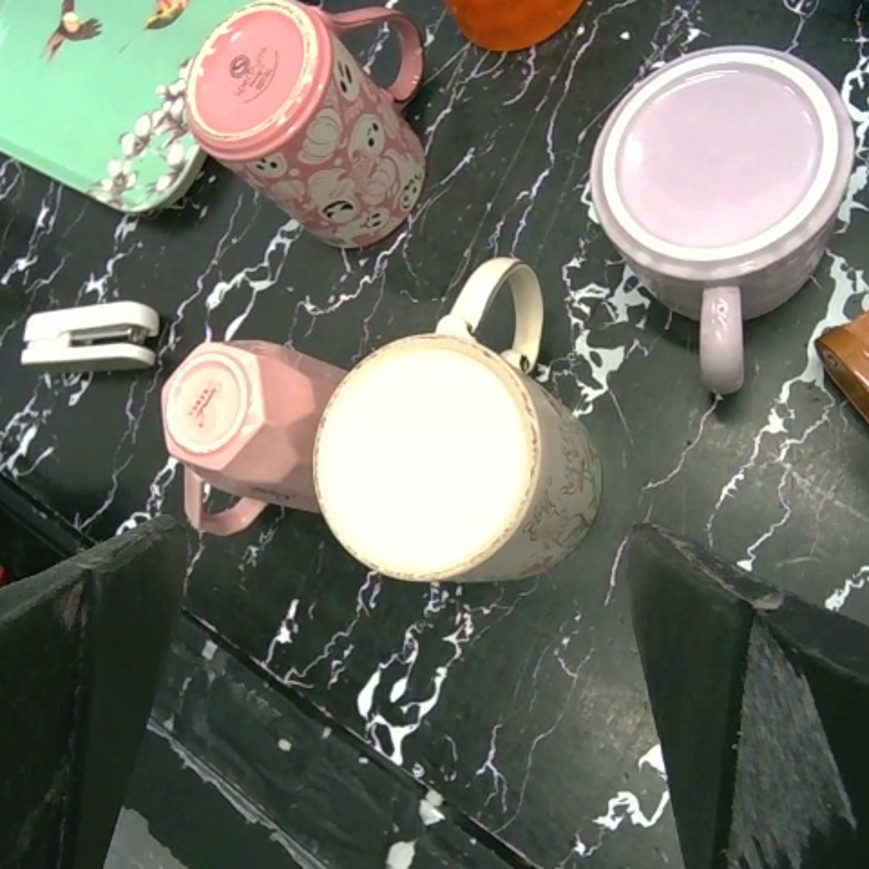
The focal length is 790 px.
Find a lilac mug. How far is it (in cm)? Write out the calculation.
Pixel: (725, 172)
Endpoints: (602, 128), (817, 263)
Size in the image = sqrt((817 - 602)^2 + (263 - 128)^2) = 254 px
Actual size: about 10.7 cm
Distance = focal length * actual size / size in the image = 790 * 10.7 / 254 = 33.3 cm
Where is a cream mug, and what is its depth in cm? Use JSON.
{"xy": [455, 460], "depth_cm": 31.0}
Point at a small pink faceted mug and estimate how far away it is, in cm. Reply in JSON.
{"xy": [239, 420], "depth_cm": 35.5}
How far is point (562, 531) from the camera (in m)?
0.352
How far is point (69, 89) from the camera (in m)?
0.601
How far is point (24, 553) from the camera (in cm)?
53.9
